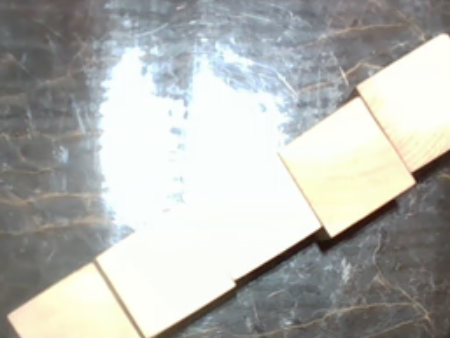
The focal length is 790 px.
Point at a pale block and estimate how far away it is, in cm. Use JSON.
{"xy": [344, 161], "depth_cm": 37.3}
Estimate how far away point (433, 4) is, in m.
0.421
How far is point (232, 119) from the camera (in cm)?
42.3
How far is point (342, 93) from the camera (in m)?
0.422
